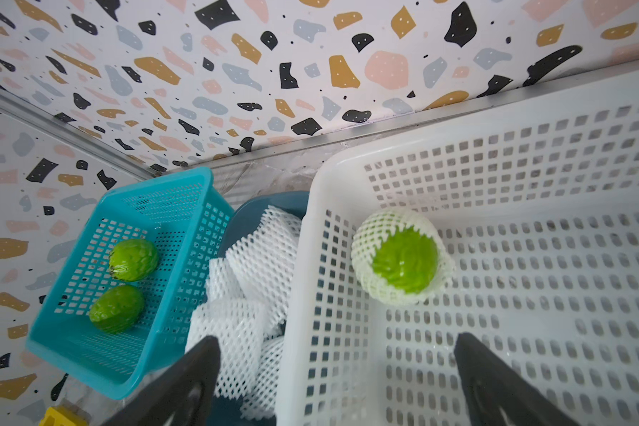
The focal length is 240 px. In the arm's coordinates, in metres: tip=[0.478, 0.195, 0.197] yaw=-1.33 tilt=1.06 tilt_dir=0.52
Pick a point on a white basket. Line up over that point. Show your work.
White basket: pixel (408, 142)
Going straight down, the gripper lands at: (418, 355)
Error right in the image ≈ 0.034 m (as if seen from straight overhead; perspective puts the point's pixel left of the landing spot)
Error up in the image ≈ 0.146 m
Image right, in the arm's axes = (cos(yaw), sin(yaw)) = (cos(-1.33), sin(-1.33)) = (0.238, -0.971)
Image up, in the arm's axes = (-sin(yaw), cos(yaw)) = (0.971, 0.238)
Move = error right × image right + error up × image up = 0.034 × (0.238, -0.971) + 0.146 × (0.971, 0.238) = (0.150, 0.002) m
Goal = tip + move = (0.478, 0.195) + (0.150, 0.002) = (0.628, 0.197) m
Length of the move = √(0.150² + 0.002²) = 0.150 m
Lined up before the move (within 0.02 m)? 0.150 ≥ 0.02, so no
